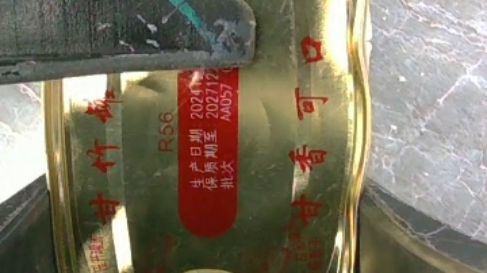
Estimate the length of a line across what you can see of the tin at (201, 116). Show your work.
Real size ≈ 7.3 cm
Opposite edges: (45, 119), (370, 113)
Size in the image = √((370 - 45)² + (119 - 113)²) = 325 px
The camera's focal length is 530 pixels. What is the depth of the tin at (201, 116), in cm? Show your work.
Distance from the camera = focal length × real size / size in the image = 530 × 7.3 / 325 = 11.9 cm
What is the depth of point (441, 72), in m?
0.28
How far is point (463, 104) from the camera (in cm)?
27.6
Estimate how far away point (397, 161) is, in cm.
27.7
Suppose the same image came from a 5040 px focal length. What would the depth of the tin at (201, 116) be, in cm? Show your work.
Distance from the camera = focal length × real size / size in the image = 5040 × 7.3 / 325 = 113.2 cm
